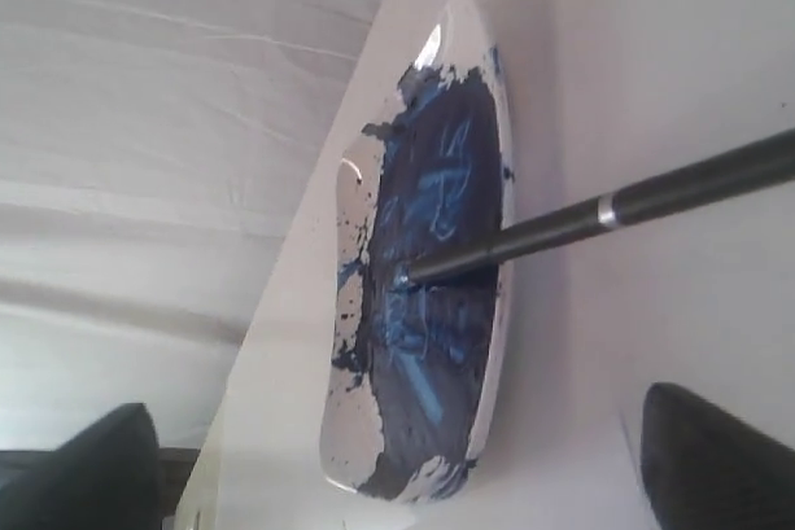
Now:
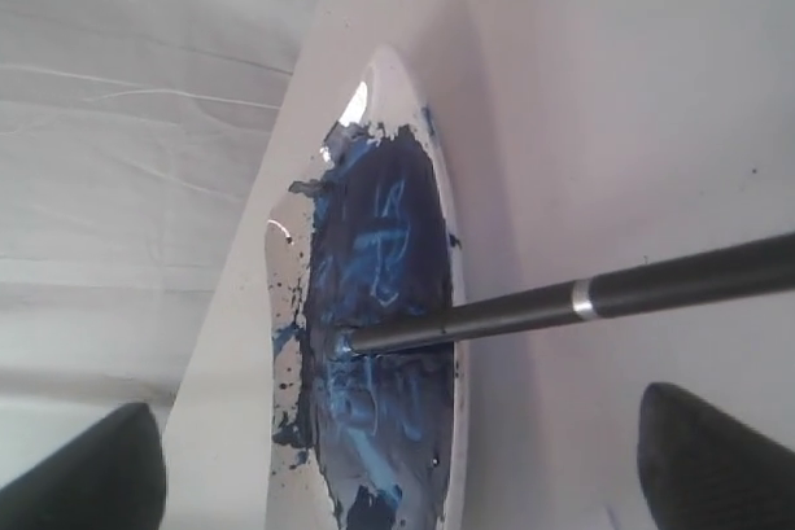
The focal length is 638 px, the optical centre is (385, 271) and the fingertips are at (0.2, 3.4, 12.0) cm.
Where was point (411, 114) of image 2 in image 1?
[481, 56]
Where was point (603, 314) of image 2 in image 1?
[625, 222]
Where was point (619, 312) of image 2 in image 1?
[639, 219]
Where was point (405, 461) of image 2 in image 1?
[448, 381]
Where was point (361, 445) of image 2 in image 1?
[410, 368]
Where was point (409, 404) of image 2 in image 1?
[455, 330]
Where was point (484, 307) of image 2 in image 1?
[526, 227]
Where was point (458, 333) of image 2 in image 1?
[502, 253]
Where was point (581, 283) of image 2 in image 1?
[607, 195]
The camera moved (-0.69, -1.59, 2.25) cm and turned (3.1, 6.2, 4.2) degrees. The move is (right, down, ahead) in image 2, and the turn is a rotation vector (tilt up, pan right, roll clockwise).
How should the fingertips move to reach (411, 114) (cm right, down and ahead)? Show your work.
In image 1: (481, 56)
Lens distortion: small
With the camera's turn undone = (481, 56) rotated by (-3.1, -6.2, -4.2) degrees = (396, 92)
Shift in y = 92 − 114 = -22 px
Pixels from centre = 92 − 271 = -179 px
Depth = (focal length × move down − pixels from centre × move ahead) / shift = (638 × (-1.59) − (-179) × 2.25) / (-22) = (-1014.42 − (-402.75)) / (-22) = -611.67 / (-22) = 27.8 cm
Right of the camera = (x − centre x) × depth / focal length = (411 − 385) × 27.8 / 638 = 1.1 cm
Down from the camera = (y − centre y) × depth / focal length = (114 − 271) × 27.8 / 638 = -6.8 cm
Offset = (right, down, depth) − fingertips = (1.1, -6.8, 27.8) − (0.2, 3.4, 12.0) = (0.9, -10.2, 15.8) cm
Would the fingertips close on that exact spot? no
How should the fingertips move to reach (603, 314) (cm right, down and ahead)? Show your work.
In image 1: (625, 222)
Lens distortion: small
With the camera's turn undone = (625, 222) rotated by (-3.1, -6.2, -4.2) degrees = (546, 243)
Shift in y = 243 − 314 = -71 px
Pixels from centre = 243 − 271 = -28 px
Depth = (focal length × move down − pixels from centre × move ahead) / shift = (638 × (-1.59) − (-28) × 2.25) / (-71) = (-1014.42 − (-63)) / (-71) = -951.42 / (-71) = 13.4 cm
Right of the camera = (x − centre x) × depth / focal length = (603 − 385) × 13.4 / 638 = 4.6 cm
Down from the camera = (y − centre y) × depth / focal length = (314 − 271) × 13.4 / 638 = 0.9 cm
Offset = (right, down, depth) − fingertips = (4.6, 0.9, 13.4) − (0.2, 3.4, 12.0) = (4.4, -2.5, 1.4) cm
Would the fingertips close on that exact spot? no
